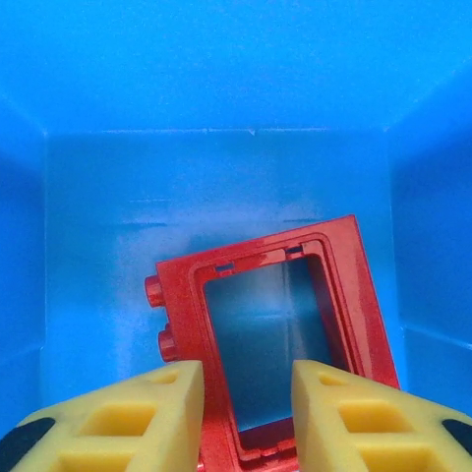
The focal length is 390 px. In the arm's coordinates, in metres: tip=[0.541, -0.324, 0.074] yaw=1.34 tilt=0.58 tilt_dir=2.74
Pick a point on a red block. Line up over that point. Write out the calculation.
Red block: pixel (331, 248)
Where the gripper would land: (234, 353)
Error right in the image: about 0.025 m
Error up in the image: about 0.033 m
Image right, in the arm's axes = (cos(yaw), sin(yaw)) = (cos(1.34), sin(1.34)) = (0.229, 0.973)
Image up, in the arm's axes = (-sin(yaw), cos(yaw)) = (-0.973, 0.229)
Move = error right * image right + error up * image up = 0.025 * (0.229, 0.973) + 0.033 * (-0.973, 0.229) = (-0.026, 0.032) m
Target = tip + move = (0.541, -0.324) + (-0.026, 0.032) = (0.515, -0.292) m
Length of the move = sqrt((-0.026)^2 + 0.032^2) = 0.041 m
Lined up to begin with (within 0.02 m)? 0.041 >= 0.02, so no
